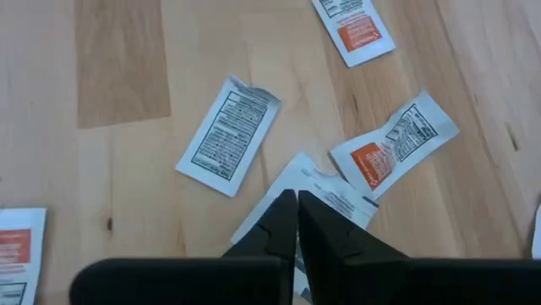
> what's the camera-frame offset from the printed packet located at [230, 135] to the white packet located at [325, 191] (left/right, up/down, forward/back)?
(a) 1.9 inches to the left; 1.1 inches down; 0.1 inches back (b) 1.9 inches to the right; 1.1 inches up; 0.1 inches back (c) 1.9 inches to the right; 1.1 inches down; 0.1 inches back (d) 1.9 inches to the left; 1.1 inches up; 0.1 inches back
(c)
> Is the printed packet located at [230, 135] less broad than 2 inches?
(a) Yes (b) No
(a)
